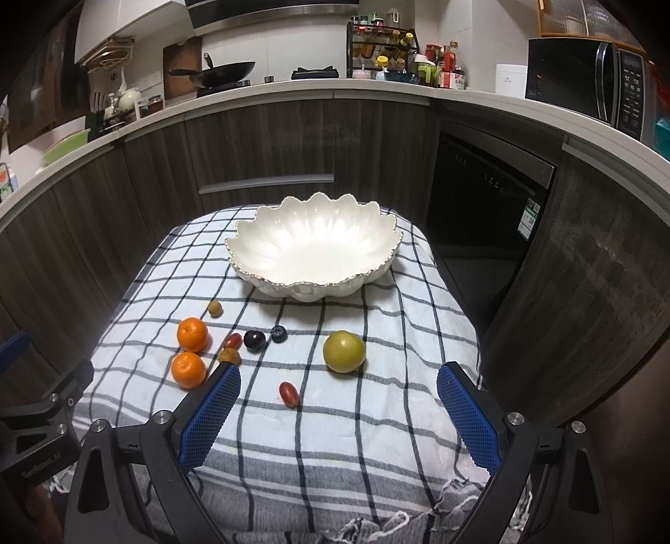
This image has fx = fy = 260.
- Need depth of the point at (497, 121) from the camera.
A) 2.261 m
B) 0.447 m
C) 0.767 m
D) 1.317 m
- B
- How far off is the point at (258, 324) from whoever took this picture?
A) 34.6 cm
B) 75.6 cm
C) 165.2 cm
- A
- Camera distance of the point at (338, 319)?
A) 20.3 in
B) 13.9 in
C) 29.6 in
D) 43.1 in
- B
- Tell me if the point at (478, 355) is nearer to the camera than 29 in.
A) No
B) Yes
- B
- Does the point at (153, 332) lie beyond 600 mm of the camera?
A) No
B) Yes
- A
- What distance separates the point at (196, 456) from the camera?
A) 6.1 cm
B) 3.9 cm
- A
